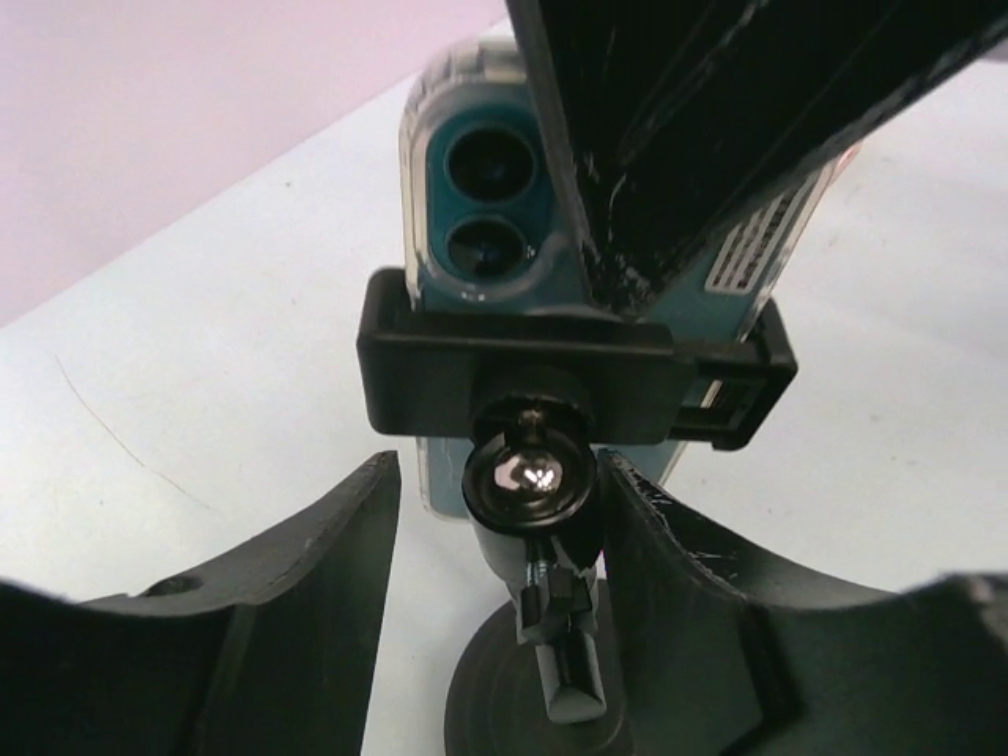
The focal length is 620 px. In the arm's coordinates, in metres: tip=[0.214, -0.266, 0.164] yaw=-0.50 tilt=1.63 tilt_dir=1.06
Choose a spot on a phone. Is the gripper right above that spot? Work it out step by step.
Phone: pixel (489, 240)
Spot straight below the gripper: (486, 469)
Gap right in the picture ≈ 0.011 m
Gap up in the picture ≈ 0.019 m
Picture right, in the arm's axes = (cos(yaw), sin(yaw)) = (cos(-0.50), sin(-0.50)) = (0.878, -0.479)
Picture up, in the arm's axes = (-sin(yaw), cos(yaw)) = (0.479, 0.878)
Move = gap right × picture right + gap up × picture up = 0.011 × (0.878, -0.479) + 0.019 × (0.479, 0.878) = (0.019, 0.011) m
Goal = tip + move = (0.214, -0.266) + (0.019, 0.011) = (0.233, -0.255) m
Distance to move = √(0.019² + 0.011²) = 0.022 m
Lined up (within 0.02 m)? 0.022 ≥ 0.02, so no
